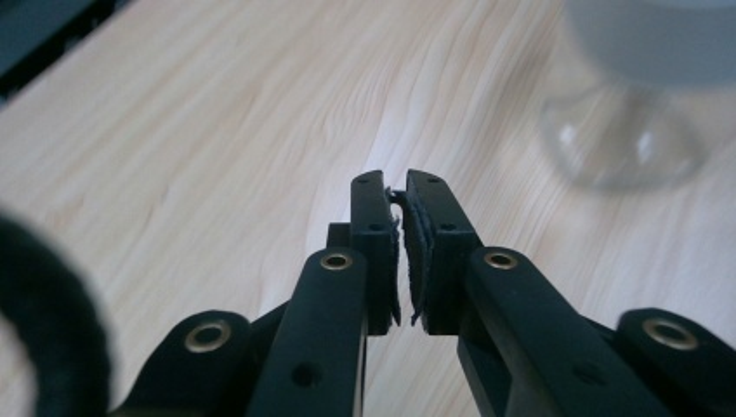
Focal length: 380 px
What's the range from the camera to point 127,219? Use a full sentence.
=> Point 127,219 is at a depth of 250 mm.
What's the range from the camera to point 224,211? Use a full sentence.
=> Point 224,211 is at a depth of 236 mm.
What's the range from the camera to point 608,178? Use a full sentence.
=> Point 608,178 is at a depth of 194 mm.
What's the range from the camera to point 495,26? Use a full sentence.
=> Point 495,26 is at a depth of 269 mm.
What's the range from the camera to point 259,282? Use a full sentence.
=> Point 259,282 is at a depth of 206 mm.
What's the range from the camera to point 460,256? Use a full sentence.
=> Point 460,256 is at a depth of 83 mm.
